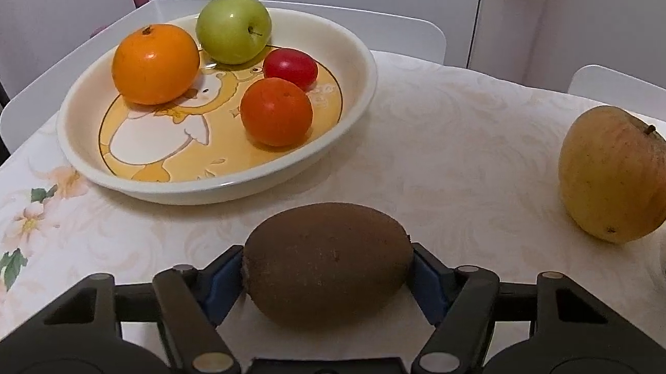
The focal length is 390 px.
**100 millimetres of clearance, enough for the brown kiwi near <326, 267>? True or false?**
true

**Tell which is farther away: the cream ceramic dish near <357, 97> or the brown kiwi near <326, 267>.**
cream ceramic dish

